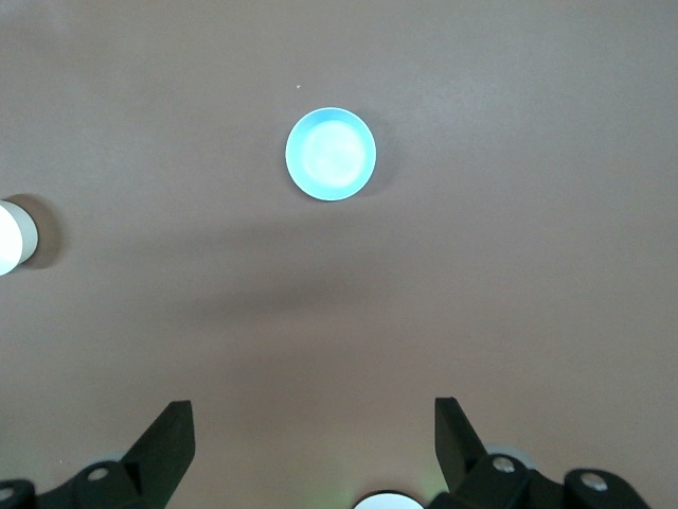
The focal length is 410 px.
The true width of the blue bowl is 12 cm.
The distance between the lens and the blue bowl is 57 cm.
